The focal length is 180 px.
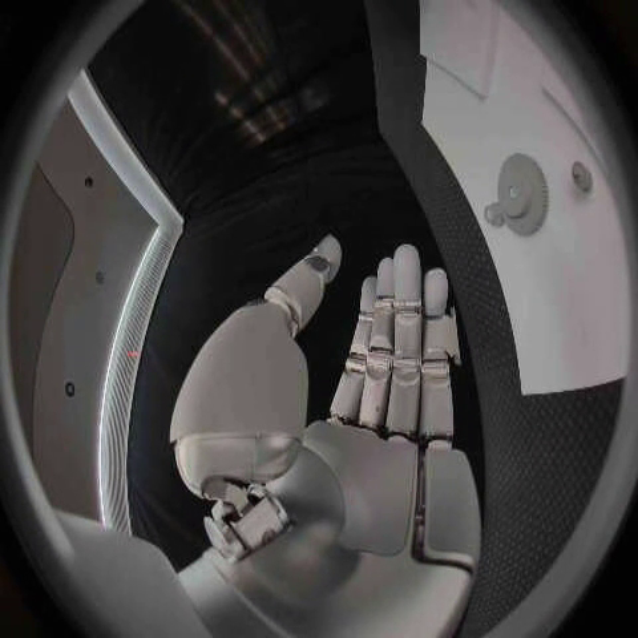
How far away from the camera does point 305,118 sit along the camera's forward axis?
0.988 metres

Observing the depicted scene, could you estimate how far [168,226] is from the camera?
124.1cm

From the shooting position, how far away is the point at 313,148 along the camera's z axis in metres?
1.062

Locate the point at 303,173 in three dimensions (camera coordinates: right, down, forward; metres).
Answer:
(-0.116, -0.754, 1.026)

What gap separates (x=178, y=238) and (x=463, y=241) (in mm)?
2037

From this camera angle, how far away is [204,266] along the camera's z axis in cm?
105.9

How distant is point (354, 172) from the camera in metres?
0.895

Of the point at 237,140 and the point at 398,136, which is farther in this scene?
the point at 237,140

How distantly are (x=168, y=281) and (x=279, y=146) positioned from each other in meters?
1.280

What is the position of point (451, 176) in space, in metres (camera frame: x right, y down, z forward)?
(0.203, -0.179, 0.206)

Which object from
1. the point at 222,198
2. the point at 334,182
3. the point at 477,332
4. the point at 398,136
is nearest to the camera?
the point at 477,332

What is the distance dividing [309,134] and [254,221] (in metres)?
0.703

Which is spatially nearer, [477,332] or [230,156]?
[477,332]

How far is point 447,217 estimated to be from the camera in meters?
0.254

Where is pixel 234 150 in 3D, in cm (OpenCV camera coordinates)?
(-66.4, -102.7, 105.9)

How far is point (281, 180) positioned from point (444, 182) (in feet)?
3.721

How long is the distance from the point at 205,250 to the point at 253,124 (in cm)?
80.7

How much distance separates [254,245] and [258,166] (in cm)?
72.1

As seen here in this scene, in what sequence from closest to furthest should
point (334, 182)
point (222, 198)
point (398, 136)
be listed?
point (398, 136)
point (334, 182)
point (222, 198)

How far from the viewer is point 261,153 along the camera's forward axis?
1142mm

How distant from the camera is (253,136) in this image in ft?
3.320

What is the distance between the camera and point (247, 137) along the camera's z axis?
1006 millimetres

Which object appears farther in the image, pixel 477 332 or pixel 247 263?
pixel 247 263
